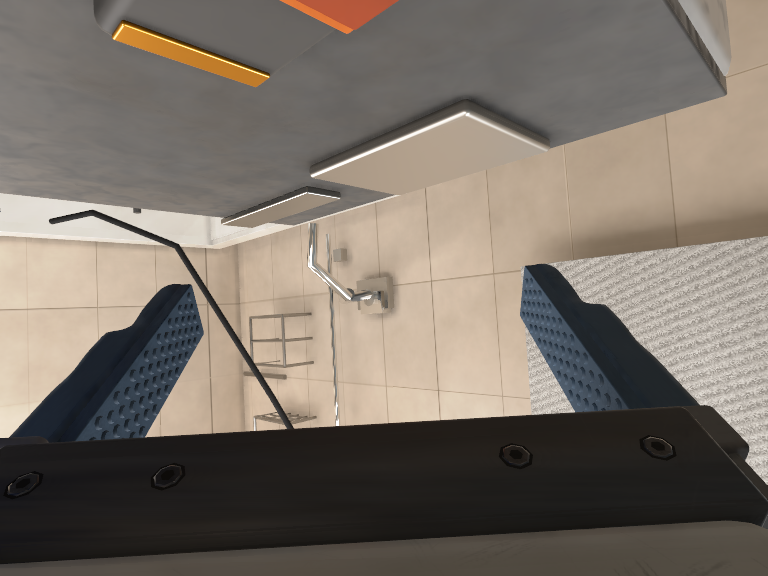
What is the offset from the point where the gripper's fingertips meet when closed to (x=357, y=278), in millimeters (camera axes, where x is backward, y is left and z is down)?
(-2135, 120, -50)

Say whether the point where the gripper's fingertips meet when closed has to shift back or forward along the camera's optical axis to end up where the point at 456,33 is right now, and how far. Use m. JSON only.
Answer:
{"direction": "forward", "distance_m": 0.112}

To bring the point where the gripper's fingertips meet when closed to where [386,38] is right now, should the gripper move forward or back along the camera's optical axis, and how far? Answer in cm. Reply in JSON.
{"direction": "forward", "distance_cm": 11.2}

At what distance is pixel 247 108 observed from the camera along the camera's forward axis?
0.356 meters

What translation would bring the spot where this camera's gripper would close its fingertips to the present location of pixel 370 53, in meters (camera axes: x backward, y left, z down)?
(-0.127, 0.000, -0.148)

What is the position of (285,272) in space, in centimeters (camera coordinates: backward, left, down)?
(-273.1, 56.6, -8.9)

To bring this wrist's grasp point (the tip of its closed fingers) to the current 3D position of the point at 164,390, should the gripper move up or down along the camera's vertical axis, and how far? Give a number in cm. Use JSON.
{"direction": "down", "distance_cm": 2.5}

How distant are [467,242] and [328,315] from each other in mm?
918

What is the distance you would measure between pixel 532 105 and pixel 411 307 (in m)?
1.691

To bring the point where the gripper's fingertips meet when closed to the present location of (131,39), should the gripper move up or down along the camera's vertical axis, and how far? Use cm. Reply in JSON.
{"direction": "up", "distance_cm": 12.0}

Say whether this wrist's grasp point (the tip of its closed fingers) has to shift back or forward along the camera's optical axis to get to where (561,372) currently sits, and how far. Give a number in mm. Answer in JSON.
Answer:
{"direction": "back", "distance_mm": 32}

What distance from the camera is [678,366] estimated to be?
1.200m

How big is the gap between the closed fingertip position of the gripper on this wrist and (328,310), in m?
2.311

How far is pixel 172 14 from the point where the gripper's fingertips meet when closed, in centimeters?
15.9

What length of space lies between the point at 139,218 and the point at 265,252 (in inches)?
27.52

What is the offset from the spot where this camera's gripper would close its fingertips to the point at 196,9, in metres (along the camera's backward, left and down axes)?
(-0.044, 0.074, -0.126)

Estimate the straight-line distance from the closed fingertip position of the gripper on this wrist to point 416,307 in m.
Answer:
1.879

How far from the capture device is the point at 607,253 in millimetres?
1483

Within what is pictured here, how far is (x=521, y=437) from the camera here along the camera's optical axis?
0.072 m

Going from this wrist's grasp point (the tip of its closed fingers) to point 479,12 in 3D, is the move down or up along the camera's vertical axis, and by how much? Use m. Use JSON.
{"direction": "up", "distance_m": 0.153}
